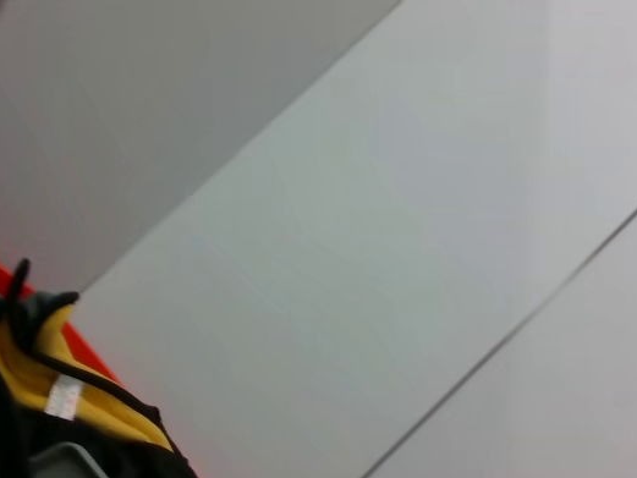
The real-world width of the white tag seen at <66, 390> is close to 2.1 cm.
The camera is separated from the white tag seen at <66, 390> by 55.5 cm.
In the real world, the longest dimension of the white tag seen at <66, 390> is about 3.0 cm.
